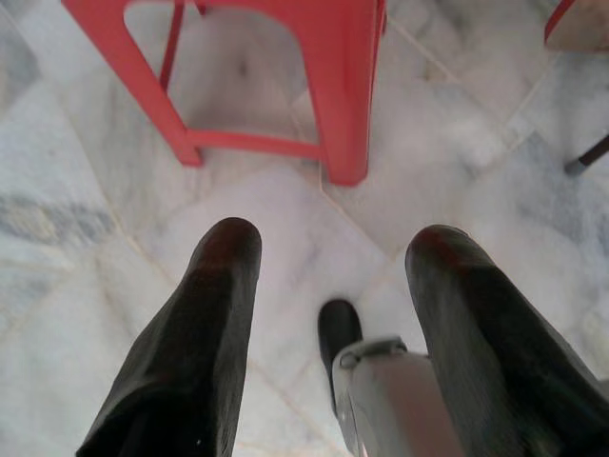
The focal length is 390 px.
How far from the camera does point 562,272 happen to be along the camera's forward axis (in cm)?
63.9

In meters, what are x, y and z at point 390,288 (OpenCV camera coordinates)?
(0.139, 0.098, 0.645)

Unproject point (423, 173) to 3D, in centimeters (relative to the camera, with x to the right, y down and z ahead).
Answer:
(20.2, -9.7, 67.0)

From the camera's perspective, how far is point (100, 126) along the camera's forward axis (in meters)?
0.717

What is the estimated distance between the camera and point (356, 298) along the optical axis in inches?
25.41

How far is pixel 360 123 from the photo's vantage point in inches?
18.60

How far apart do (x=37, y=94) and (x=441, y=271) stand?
2.931ft

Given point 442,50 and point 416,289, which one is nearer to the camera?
point 416,289

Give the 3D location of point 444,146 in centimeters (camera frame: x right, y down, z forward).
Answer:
(24.1, -14.6, 67.5)

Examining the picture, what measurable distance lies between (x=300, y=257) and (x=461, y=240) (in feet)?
1.876

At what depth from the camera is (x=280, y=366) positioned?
0.638 metres

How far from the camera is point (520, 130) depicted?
0.672 metres

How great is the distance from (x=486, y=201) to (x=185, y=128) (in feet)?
1.657

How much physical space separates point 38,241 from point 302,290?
1.612ft

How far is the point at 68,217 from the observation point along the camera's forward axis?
699 mm

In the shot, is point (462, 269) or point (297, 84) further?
point (297, 84)

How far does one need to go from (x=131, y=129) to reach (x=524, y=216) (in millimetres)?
717

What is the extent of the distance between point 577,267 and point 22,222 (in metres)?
0.981

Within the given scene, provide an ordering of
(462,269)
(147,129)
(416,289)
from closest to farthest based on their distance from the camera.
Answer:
(462,269) < (416,289) < (147,129)

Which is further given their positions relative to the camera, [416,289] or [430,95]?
[430,95]

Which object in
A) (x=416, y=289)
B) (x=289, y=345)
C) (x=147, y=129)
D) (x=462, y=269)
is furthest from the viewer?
(x=147, y=129)

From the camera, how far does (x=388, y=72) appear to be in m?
0.699

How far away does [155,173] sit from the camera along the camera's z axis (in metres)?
0.697
